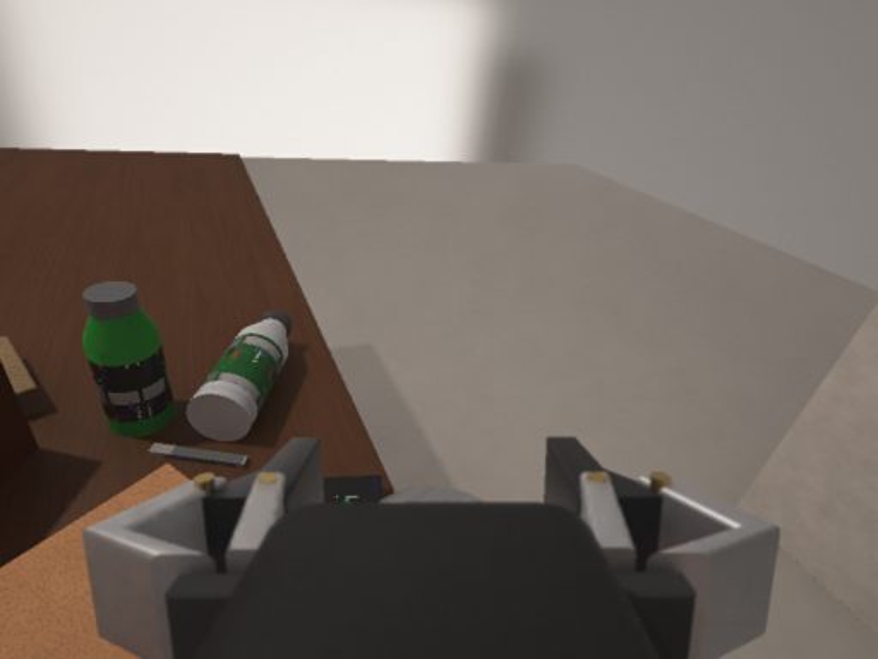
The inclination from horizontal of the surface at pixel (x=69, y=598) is 0°.
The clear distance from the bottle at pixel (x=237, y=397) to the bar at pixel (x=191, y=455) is 1.4 cm.
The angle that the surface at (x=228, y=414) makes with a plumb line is 0°.
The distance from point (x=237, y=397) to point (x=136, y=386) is 6.8 cm.
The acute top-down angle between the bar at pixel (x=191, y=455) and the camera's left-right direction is 4°.
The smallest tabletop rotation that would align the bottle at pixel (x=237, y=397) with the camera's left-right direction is 88°.
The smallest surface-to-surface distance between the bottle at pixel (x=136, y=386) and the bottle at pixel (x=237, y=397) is 2.2 cm.
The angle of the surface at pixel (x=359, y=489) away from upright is 90°.
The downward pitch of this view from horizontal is 32°.
